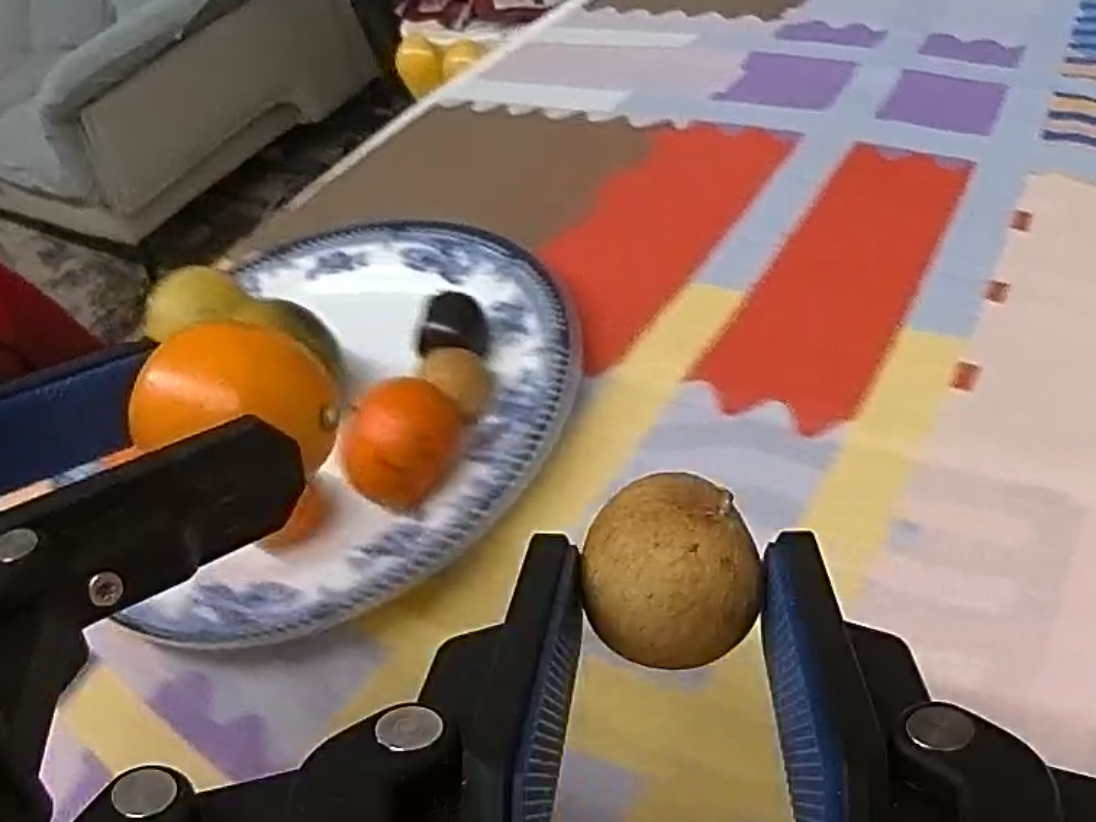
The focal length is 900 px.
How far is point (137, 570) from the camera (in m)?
0.108
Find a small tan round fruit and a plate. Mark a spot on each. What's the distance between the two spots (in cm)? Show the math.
Small tan round fruit: pixel (671, 567), depth ≈ 11.1 cm
Plate: pixel (547, 321), depth ≈ 32.4 cm
Offset across the image ≈ 5.5 cm
Depth offset = 32.4 − 11.1 = 21.3 cm
Distance = √(offset across the image² + depth offset²) = √(5.5² + 21.3²) = 22.0 cm
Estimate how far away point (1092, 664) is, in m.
0.203
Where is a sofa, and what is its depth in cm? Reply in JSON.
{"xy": [150, 18], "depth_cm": 154.2}
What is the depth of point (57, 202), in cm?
179.1
